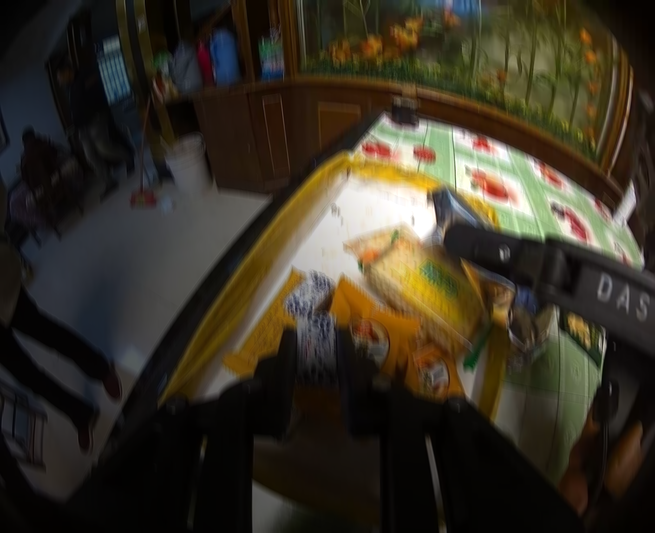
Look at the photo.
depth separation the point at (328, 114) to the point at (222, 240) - 0.22 metres
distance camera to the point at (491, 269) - 0.10 metres
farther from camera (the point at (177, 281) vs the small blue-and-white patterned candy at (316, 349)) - the point at (177, 281)
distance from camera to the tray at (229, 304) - 0.16 metres
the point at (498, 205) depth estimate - 0.28 metres
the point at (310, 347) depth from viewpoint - 0.12 metres
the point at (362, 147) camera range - 0.36 metres
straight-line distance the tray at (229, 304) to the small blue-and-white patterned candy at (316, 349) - 0.07 metres
